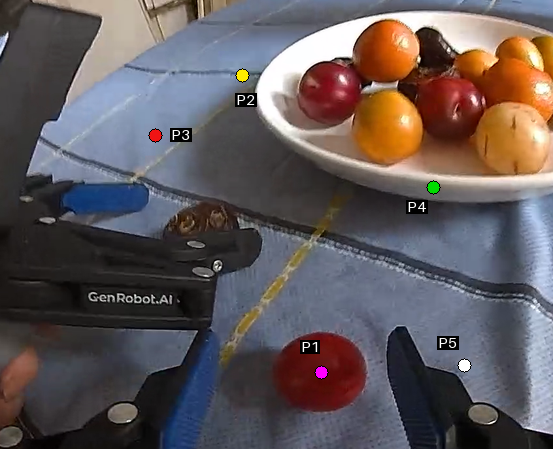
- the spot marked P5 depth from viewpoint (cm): 13
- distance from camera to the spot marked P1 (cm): 12
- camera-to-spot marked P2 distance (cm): 39
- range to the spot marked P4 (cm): 16
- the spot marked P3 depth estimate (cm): 34
